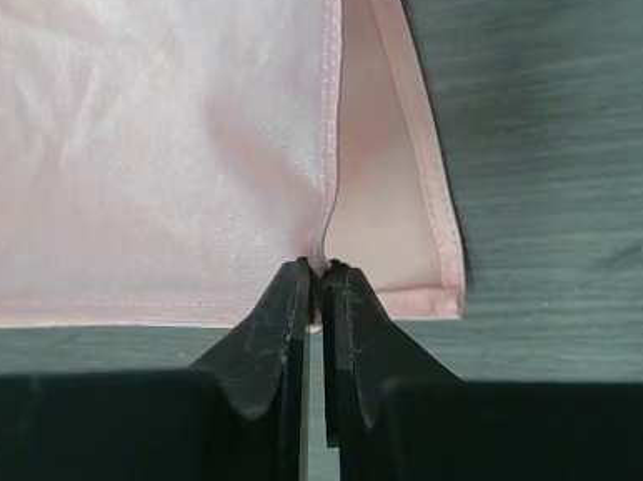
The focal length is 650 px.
measured depth of the spot at 20,155 (centimetres) = 26
measured depth of the spot at 274,20 (centimetres) = 19
measured depth of the spot at 398,223 (centimetres) = 20
measured depth of the spot at 442,280 (centimetres) = 20
measured depth of the spot at 562,328 (centimetres) = 19
